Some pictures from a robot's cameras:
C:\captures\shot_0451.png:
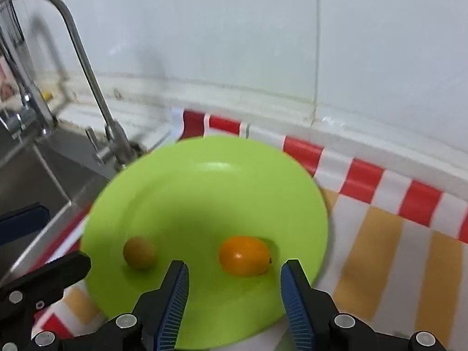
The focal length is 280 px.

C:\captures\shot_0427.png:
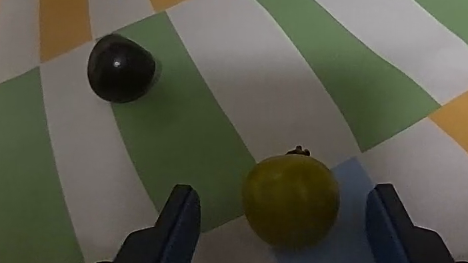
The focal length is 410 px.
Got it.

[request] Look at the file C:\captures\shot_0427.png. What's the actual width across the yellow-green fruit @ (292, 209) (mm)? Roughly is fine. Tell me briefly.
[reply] Close to 27 millimeters.
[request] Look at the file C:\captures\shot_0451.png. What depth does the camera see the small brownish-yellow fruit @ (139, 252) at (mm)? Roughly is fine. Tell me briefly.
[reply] Looks like 211 millimeters.
